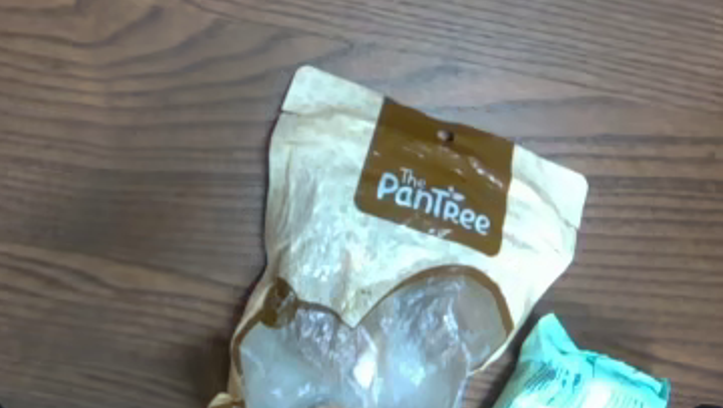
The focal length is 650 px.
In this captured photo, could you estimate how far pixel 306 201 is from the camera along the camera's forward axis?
0.937ft

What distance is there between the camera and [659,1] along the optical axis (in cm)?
33.8

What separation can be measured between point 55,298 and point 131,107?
96 millimetres

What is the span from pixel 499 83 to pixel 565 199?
66 millimetres

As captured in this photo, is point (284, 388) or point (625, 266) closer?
point (284, 388)

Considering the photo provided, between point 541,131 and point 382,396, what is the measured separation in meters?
0.151

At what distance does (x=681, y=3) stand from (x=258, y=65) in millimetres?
218

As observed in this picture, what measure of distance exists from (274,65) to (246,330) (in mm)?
125

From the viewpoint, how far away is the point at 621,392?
30.4cm

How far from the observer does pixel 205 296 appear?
1.009ft

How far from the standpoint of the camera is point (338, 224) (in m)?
0.282

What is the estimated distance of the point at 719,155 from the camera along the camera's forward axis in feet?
1.125

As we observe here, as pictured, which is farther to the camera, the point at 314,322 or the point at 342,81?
the point at 342,81

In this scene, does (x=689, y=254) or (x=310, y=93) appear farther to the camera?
(x=689, y=254)

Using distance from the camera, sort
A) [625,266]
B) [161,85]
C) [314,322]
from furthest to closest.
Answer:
1. [625,266]
2. [161,85]
3. [314,322]

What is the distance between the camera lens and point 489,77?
0.326 metres

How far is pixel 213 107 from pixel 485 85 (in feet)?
0.436

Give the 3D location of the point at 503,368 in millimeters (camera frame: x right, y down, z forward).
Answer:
(70, 82, 327)

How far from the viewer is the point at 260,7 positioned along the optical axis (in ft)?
1.020

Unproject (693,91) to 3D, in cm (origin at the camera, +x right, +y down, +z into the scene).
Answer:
(17.0, -5.8, 34.1)

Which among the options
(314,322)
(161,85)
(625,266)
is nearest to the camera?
(314,322)

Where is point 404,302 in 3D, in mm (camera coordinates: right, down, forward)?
(18, 42, 283)

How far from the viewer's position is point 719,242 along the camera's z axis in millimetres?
343
